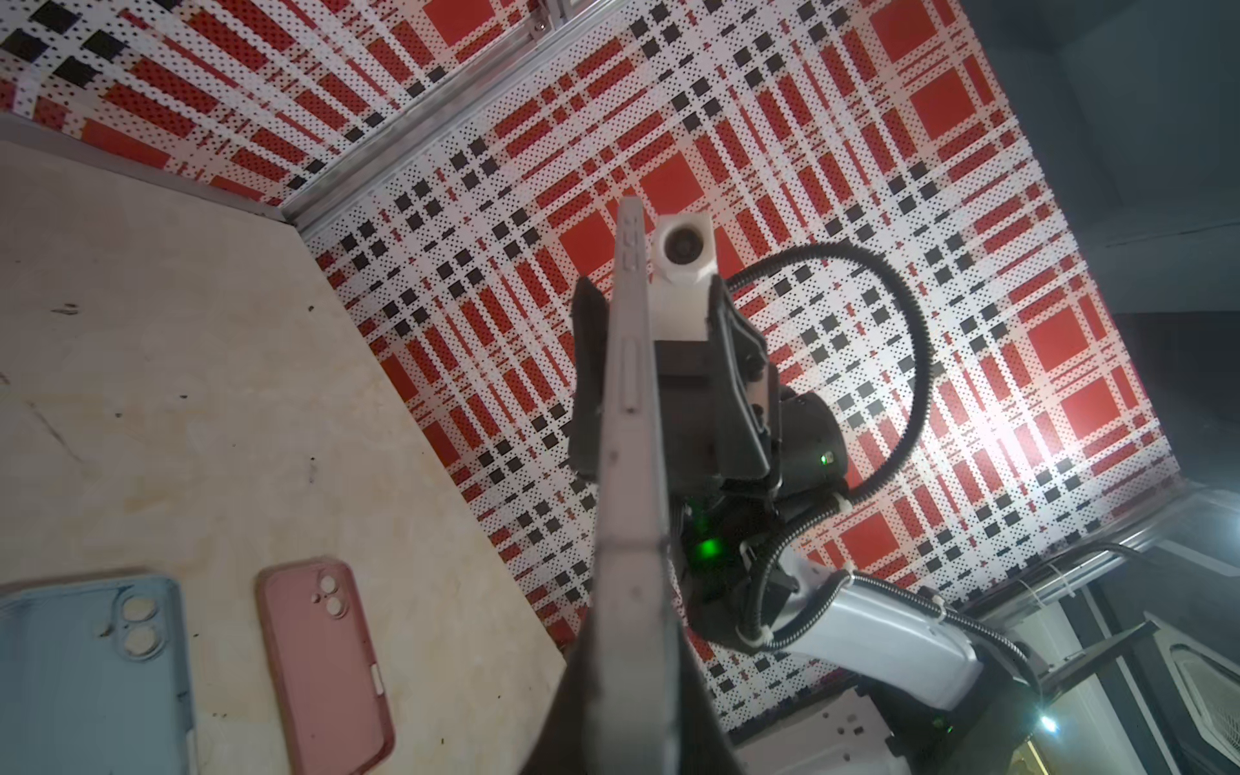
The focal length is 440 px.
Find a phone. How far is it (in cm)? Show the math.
Location: (320, 652)
Edge pixels: (273, 679), (375, 657)
Span in pixels = √((375 - 273)² + (679 - 657)²) = 104 px
Actual span ≈ 7.5 cm
Depth = focal length · actual span / span in pixels = 440 · 7.5 / 104 = 31.7 cm
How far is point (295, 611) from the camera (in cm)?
32.8
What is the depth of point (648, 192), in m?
0.629
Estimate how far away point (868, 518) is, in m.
0.672
